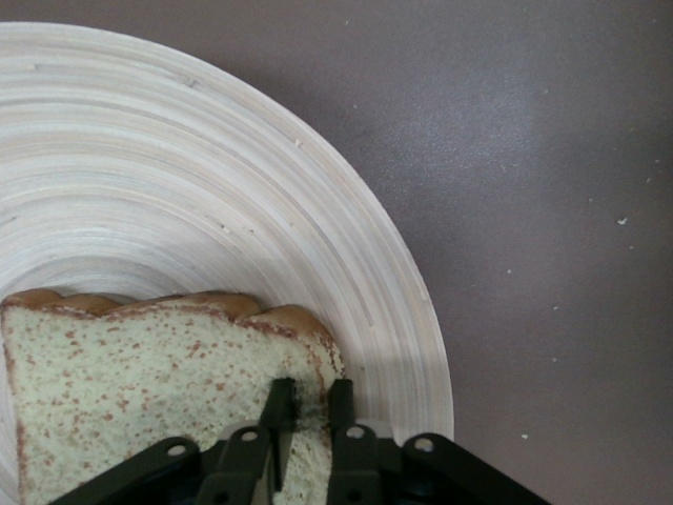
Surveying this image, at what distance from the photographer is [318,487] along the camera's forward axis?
0.504 ft

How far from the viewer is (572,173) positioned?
0.18 m

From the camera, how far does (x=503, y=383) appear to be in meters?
0.19

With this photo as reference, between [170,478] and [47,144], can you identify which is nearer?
[170,478]

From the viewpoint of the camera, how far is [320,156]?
0.457 feet

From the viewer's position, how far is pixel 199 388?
157 mm

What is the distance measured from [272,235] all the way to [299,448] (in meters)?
0.08

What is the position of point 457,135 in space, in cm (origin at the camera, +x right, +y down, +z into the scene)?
(5.3, -5.3, 18.0)

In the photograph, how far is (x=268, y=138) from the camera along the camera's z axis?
0.466 ft

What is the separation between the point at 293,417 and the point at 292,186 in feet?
0.28

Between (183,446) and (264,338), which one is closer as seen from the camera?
(183,446)

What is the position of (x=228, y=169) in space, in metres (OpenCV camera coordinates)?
(-0.041, -0.031, 0.151)

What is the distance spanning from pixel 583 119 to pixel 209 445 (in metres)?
0.21

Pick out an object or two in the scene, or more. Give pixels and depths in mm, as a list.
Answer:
- plate [242,189]: 153 mm
- speckled bread [137,390]: 161 mm

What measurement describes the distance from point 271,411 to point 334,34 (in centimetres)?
15.7

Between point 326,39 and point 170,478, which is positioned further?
point 326,39

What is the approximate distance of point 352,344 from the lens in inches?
6.19

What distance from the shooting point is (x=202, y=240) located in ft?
0.54
